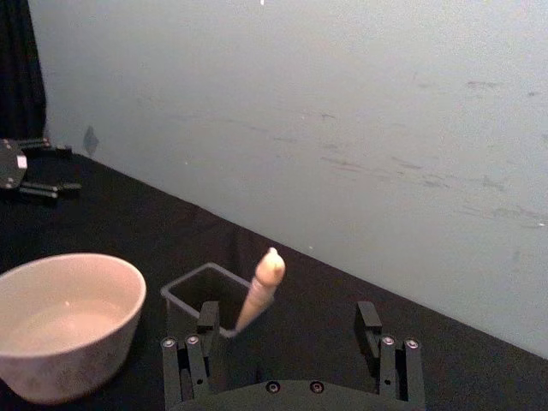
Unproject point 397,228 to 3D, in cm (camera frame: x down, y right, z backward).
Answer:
(3.0, 17.0, -45.6)

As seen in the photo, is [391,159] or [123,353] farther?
[391,159]

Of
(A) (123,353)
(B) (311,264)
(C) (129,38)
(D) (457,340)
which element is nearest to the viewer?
(A) (123,353)

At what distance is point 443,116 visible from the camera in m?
0.391

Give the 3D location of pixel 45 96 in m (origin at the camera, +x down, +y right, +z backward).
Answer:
(-0.291, -0.600, -0.885)

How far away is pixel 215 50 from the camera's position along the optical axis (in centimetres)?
54.6

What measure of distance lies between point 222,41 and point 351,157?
0.280 m

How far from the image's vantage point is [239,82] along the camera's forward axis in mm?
537

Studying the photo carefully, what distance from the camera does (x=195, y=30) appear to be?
21.93 inches

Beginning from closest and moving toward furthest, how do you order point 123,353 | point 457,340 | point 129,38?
point 123,353 → point 457,340 → point 129,38

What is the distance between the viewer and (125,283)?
33.0 cm

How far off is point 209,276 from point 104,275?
0.469 ft

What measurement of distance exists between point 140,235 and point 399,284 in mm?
393

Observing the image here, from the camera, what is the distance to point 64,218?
21.48 inches

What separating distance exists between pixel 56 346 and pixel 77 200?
376 millimetres

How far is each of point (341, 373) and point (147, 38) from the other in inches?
25.03

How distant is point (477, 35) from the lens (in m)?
0.355

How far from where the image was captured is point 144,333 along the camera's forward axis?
345mm

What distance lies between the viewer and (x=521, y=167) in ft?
1.186

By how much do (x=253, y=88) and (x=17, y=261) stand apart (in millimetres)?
403

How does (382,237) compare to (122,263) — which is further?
(382,237)

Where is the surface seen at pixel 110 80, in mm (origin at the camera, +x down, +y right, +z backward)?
(-267, -345, -715)

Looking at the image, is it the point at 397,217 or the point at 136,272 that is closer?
the point at 136,272
